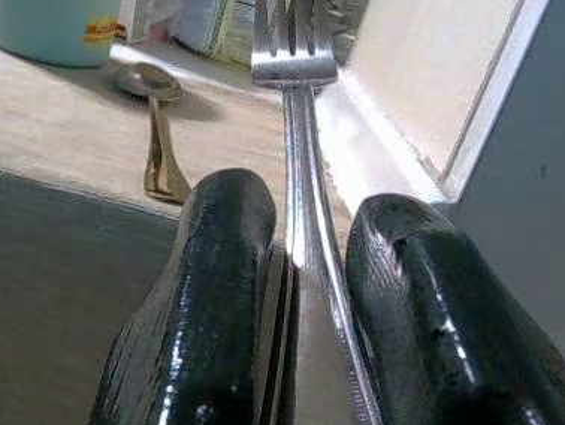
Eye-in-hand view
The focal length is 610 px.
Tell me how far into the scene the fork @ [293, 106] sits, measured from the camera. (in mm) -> 156 millimeters
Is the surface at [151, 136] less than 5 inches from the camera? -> No
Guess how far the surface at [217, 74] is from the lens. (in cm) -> 43.9 centimeters
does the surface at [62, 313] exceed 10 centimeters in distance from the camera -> Yes
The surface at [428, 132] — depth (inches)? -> 9.2 inches
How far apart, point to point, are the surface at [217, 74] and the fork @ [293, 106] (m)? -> 0.297 meters
